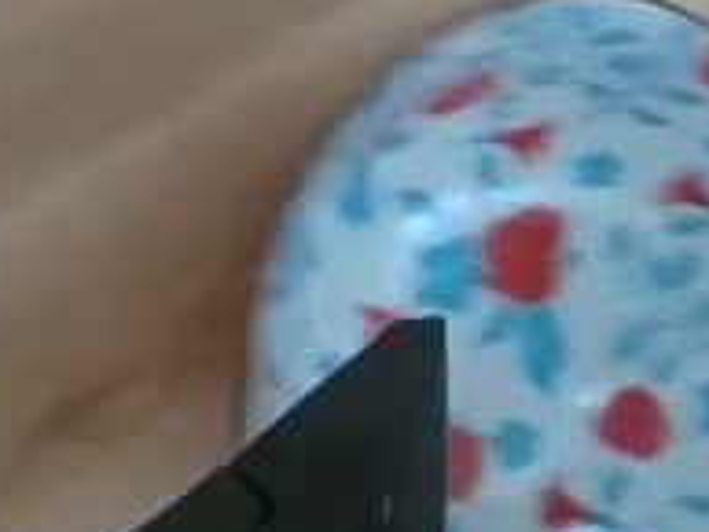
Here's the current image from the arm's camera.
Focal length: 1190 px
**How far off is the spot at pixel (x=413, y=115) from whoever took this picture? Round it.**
20 centimetres.

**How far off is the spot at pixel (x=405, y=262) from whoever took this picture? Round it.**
22 centimetres.

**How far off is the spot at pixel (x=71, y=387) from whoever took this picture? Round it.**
21 centimetres.

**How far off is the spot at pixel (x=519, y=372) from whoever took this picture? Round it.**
23 centimetres.

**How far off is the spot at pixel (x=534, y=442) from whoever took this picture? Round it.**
23 centimetres.

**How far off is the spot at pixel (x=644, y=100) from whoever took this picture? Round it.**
21 centimetres.

